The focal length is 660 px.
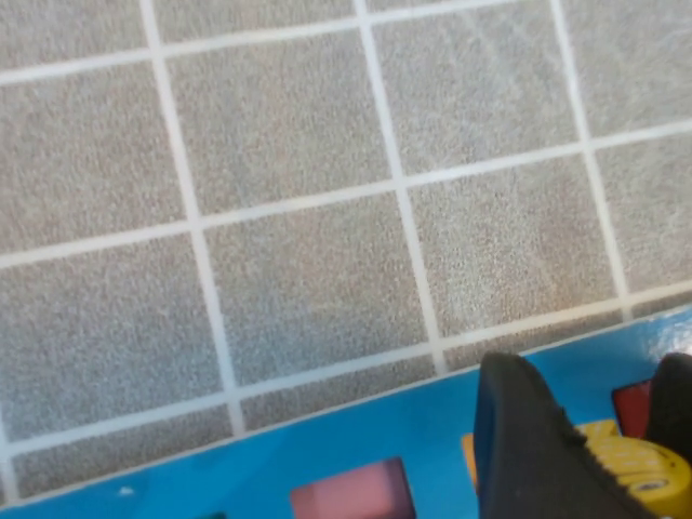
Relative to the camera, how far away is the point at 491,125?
162 millimetres

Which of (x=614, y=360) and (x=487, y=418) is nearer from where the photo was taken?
(x=487, y=418)

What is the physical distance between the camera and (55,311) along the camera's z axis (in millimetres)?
144

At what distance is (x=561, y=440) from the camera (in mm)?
82

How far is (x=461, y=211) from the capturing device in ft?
0.522

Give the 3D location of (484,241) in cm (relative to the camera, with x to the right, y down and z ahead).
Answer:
(3.3, -0.6, 15.9)

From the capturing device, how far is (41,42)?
149 mm

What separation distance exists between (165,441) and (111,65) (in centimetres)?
8.5

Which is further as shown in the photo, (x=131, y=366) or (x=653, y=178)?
(x=653, y=178)

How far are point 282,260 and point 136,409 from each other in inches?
1.80

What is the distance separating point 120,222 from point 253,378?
4.6 cm

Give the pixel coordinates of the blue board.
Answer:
(325, 455)

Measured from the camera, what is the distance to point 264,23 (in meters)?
0.157

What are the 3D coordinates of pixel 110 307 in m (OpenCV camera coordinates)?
(-0.052, 0.009, 0.146)

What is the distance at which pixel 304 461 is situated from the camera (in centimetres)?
14.1

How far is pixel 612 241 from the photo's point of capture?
164 millimetres

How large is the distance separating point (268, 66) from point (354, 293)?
5.7cm

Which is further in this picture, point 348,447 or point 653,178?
point 653,178
